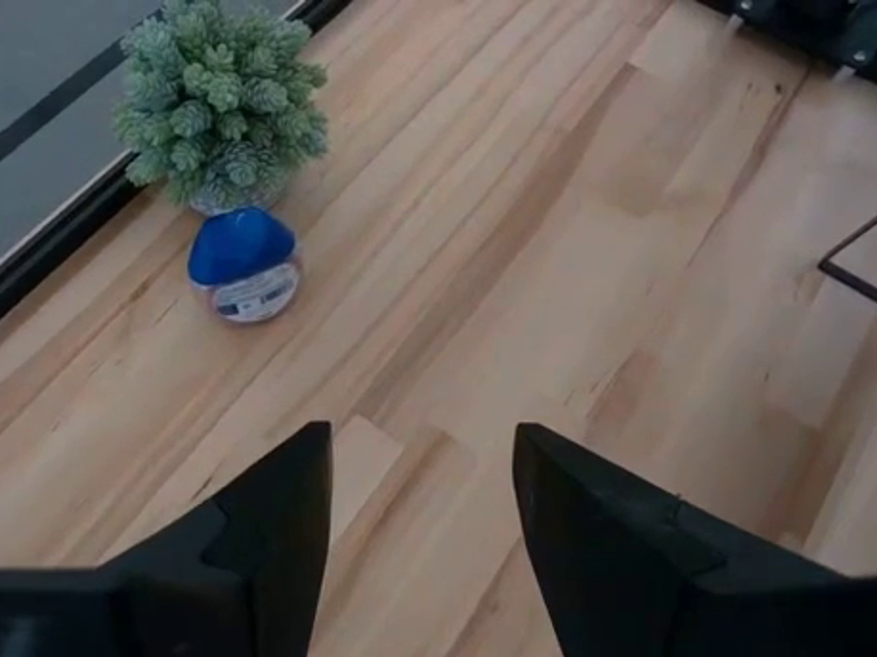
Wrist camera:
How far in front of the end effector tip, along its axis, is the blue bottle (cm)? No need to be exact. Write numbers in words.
Twenty-eight centimetres
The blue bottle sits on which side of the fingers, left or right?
Left
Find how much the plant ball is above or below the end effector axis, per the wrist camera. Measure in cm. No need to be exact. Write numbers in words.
Seven centimetres up
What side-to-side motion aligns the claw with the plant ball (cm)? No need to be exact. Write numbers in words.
Ten centimetres left
